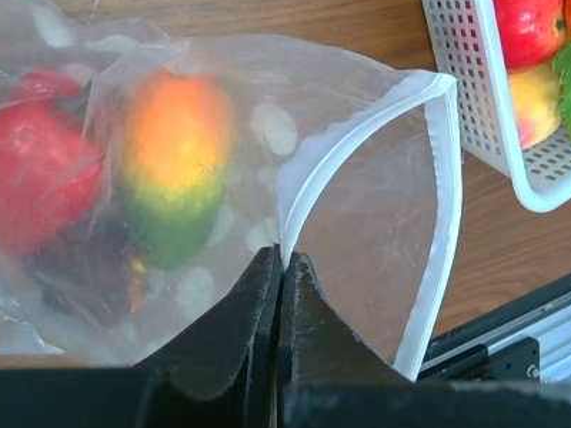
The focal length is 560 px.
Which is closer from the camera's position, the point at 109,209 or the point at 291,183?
the point at 291,183

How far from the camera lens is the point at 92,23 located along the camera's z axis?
0.336 m

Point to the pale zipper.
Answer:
(443,179)

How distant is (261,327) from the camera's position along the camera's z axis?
0.093 metres

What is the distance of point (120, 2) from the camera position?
34.1cm

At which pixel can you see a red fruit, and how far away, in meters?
(22,171), 0.252 meters

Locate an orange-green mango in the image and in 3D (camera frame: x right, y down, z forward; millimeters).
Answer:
[176,164], at (-46, -21, 237)

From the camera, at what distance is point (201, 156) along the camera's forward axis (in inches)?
9.35

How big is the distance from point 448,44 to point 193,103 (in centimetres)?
25.7

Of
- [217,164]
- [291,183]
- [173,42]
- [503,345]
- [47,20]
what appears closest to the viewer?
[291,183]

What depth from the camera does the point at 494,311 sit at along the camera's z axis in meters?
0.578

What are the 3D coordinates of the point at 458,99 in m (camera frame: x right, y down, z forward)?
(0.144, -0.095, 0.449)

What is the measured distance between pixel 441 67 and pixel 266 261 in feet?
1.231

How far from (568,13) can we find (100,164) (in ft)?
1.067

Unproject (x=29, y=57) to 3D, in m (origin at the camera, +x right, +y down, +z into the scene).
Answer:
(-0.136, -0.083, 0.295)

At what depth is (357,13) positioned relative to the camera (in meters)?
0.419

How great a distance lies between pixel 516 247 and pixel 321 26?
0.321 metres

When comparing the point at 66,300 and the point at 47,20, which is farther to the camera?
the point at 47,20

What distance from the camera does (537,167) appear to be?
44.7cm

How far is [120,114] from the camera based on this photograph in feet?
0.849
